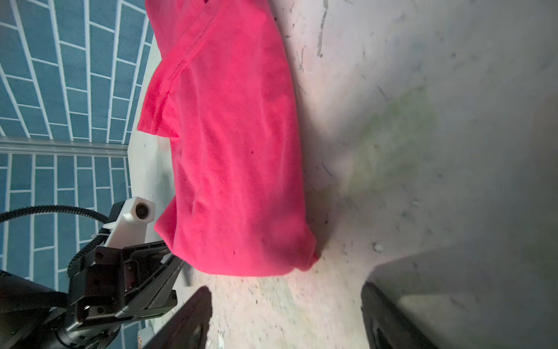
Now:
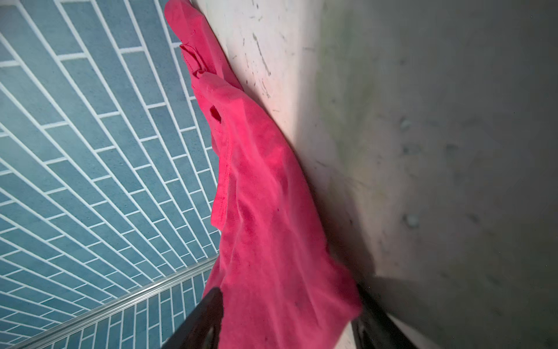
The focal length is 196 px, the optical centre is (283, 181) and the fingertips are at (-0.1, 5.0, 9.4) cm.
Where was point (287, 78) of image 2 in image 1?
[340, 84]
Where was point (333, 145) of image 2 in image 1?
[350, 171]
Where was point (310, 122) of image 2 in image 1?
[340, 137]
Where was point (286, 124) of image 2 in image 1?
[308, 112]
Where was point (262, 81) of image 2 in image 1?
[303, 48]
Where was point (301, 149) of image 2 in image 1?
[312, 144]
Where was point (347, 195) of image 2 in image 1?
[337, 205]
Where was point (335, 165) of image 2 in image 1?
[341, 182]
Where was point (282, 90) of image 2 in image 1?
[325, 85]
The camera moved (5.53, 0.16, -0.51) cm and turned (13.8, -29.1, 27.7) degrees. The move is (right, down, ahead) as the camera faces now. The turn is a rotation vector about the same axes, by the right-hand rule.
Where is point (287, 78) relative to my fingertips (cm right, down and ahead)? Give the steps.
In image 1: (340, 84)
Lens distortion: small
Corrected for the turn = (340, 84) rotated by (-13.8, 29.1, -27.7) degrees = (404, 79)
Shift in x = 404 - 287 = 117 px
Pixels from centre = 404 - 283 = 121 px
Depth = (focal length * move right - pixels from centre * move ahead) / shift = (196 * 5.53 - 121 * (-0.51)) / 117 = (1083.88 - (-61.71)) / 117 = 1145.59 / 117 = 9.8 cm
Right of the camera ~ 0.2 cm
Down from the camera ~ -4.8 cm
From the fingertips = (right, down, depth) - fingertips = (0.2, -4.8, 9.8) - (-0.1, 5.0, 9.4) = (0.3, -9.8, 0.4) cm
Between the fingers? no
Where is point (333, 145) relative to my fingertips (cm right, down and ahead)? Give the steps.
In image 1: (350, 171)
Lens distortion: small
Corrected for the turn = (350, 171) rotated by (-13.8, 29.1, -27.7) degrees = (488, 151)
Shift in x = 488 - 333 = 155 px
Pixels from centre = 488 - 283 = 205 px
Depth = (focal length * move right - pixels from centre * move ahead) / shift = (196 * 5.53 - 205 * (-0.51)) / 155 = (1083.88 - (-104.55)) / 155 = 1188.43 / 155 = 7.7 cm
Right of the camera = (x - centre x) * depth / focal length = (333 - 283) * 7.7 / 196 = 2.0 cm
Down from the camera = (y - centre y) * depth / focal length = (145 - 181) * 7.7 / 196 = -1.4 cm
From the fingertips = (right, down, depth) - fingertips = (2.0, -1.4, 7.7) - (-0.1, 5.0, 9.4) = (2.1, -6.4, -1.7) cm
Between the fingers? no
